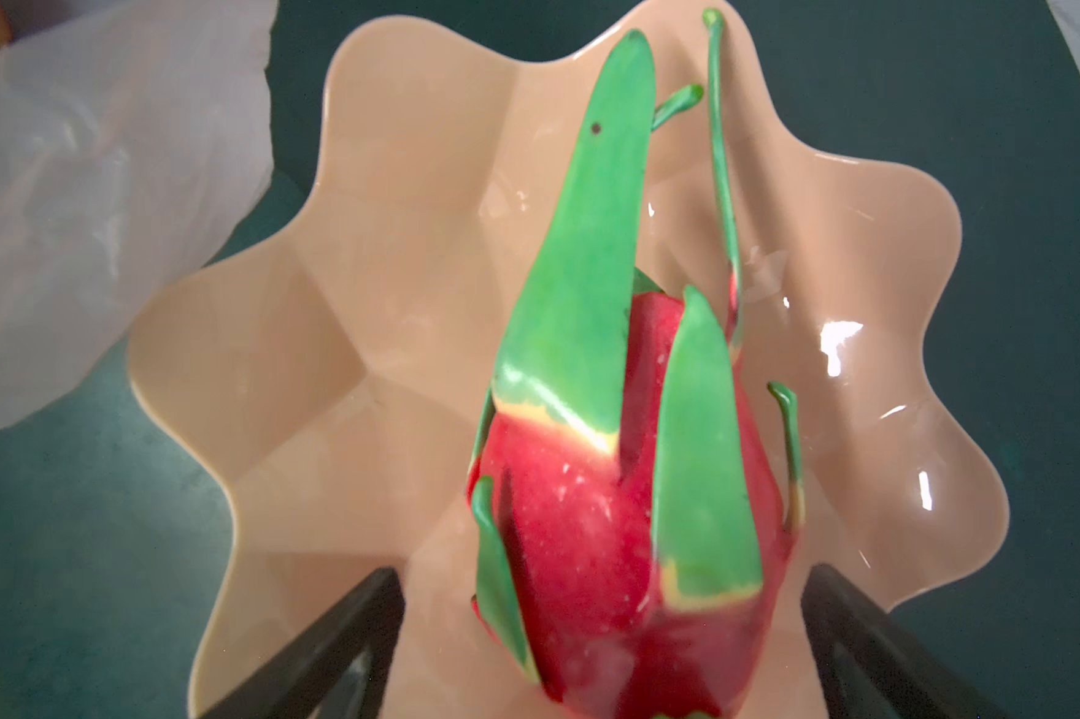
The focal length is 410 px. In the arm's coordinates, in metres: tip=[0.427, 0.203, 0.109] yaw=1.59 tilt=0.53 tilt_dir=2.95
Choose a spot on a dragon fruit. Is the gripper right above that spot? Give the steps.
Dragon fruit: at (586, 547)
Where the gripper would land: (592, 593)
Offset right in the image ≈ -0.003 m
Offset up in the image ≈ 0.015 m
Image right, in the arm's axes = (cos(yaw), sin(yaw)) = (cos(1.59), sin(1.59)) = (-0.019, 1.000)
Image up, in the arm's axes = (-sin(yaw), cos(yaw)) = (-1.000, -0.019)
Move = offset right * image right + offset up * image up = -0.003 * (-0.019, 1.000) + 0.015 * (-1.000, -0.019) = (-0.015, -0.003) m
New position = tip + move = (0.427, 0.203) + (-0.015, -0.003) = (0.412, 0.200) m
Distance to move = sqrt((-0.015)^2 + (-0.003)^2) = 0.015 m
Lined up (within 0.02 m)? 0.015 < 0.02, so yes
